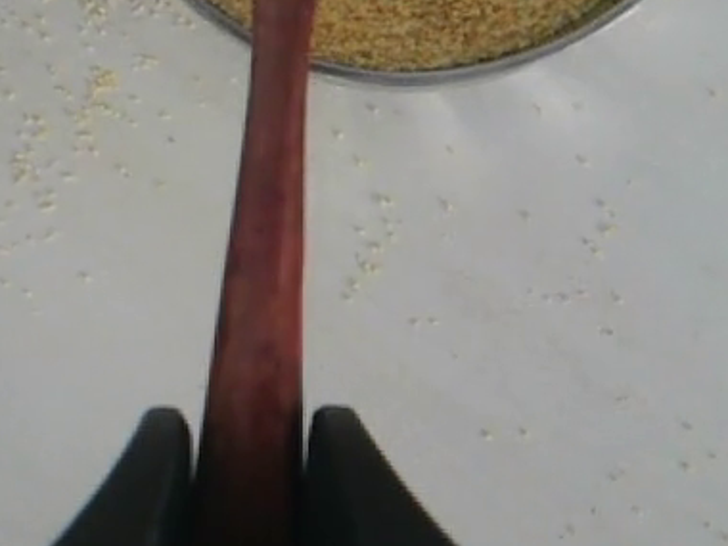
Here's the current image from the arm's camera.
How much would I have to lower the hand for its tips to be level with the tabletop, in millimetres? 136 millimeters
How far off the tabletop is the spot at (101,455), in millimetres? 0 millimeters
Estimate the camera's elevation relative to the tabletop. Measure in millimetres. 255 millimeters
